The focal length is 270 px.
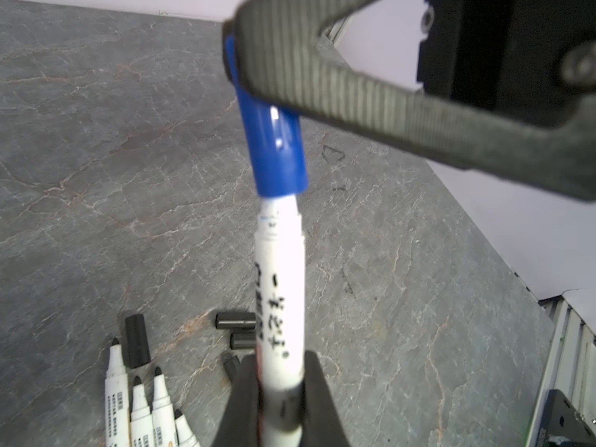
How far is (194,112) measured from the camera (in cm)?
33.4

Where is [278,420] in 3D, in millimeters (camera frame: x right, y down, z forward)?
(-6, 50, 75)

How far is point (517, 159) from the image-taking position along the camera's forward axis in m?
0.058

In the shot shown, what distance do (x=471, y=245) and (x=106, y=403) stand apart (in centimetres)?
53.9

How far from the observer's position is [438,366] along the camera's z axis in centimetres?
33.8

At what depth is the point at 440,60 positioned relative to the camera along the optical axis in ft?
0.270

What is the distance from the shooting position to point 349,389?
272 millimetres

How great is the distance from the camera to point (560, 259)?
54.2cm

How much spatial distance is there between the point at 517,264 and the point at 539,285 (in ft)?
0.173

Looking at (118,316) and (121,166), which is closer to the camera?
(118,316)

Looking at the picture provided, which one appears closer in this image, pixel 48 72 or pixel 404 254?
pixel 48 72

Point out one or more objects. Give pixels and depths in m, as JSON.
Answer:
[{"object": "counter", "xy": [27, 166], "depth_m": 0.215}, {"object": "blue cap", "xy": [274, 149], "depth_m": 0.061}, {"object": "white pen", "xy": [279, 287], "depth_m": 0.068}]

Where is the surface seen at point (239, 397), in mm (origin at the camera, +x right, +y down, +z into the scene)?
(-16, 43, 73)

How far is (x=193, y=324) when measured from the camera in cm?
22.8

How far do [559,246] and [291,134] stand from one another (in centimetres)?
66.9

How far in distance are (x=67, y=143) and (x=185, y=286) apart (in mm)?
173

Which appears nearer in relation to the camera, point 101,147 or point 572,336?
point 101,147

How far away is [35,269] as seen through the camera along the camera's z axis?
0.189 meters
